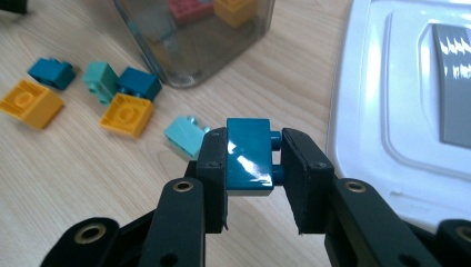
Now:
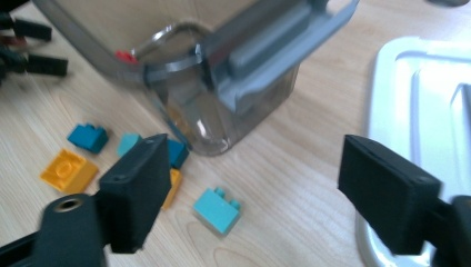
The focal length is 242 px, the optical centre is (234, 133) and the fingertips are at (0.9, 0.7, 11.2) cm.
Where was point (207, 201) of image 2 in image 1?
[178, 127]
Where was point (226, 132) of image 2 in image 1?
[200, 65]
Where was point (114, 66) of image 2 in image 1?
out of view
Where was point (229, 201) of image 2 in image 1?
[201, 128]
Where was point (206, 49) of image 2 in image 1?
out of view
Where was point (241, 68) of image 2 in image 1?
out of view
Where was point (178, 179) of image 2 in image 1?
[148, 110]
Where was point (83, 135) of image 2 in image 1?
[46, 68]
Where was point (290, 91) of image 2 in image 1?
[266, 30]
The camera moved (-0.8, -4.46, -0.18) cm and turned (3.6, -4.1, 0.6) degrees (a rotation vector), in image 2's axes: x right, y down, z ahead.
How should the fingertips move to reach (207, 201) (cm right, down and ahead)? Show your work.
Match in image 1: (178, 127)
Lens distortion: small
Corrected for the turn = (178, 127) rotated by (-3.6, 4.1, -0.6) degrees = (196, 143)
Parallax in y = 143 - 201 = -58 px
Pixels from centre = 143 - 133 = 10 px
Depth = (focal length * move down - pixels from centre * move ahead) / parallax = (242 * (-4.46) - 10 * (-0.18)) / (-58) = (-1079.32 - (-1.8)) / (-58) = -1077.52 / (-58) = 18.6 cm
Right of the camera = (x - centre x) * depth / focal length = (207 - 234) * 18.6 / 242 = -2.1 cm
Down from the camera = (y - centre y) * depth / focal length = (201 - 133) * 18.6 / 242 = 5.2 cm
Offset = (right, down, depth) - fingertips = (-2.1, 5.2, 18.6) - (0.9, 0.7, 11.2) = (-3.0, 4.5, 7.4) cm
Would the fingertips close on that exact spot? no
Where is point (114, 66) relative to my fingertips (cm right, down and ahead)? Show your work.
Match in image 1: out of view, so can't triangulate
Depth: about 10.4 cm
Right of the camera = (x - centre x) * depth / focal length = (114 - 234) * 10.4 / 242 = -5.2 cm
Down from the camera = (y - centre y) * depth / focal length = (66 - 133) * 10.4 / 242 = -2.9 cm
Offset = (right, down, depth) - fingertips = (-5.2, -2.9, 10.4) - (0.9, 0.7, 11.2) = (-6.1, -3.6, -0.8) cm
Would the fingertips close on that exact spot? no
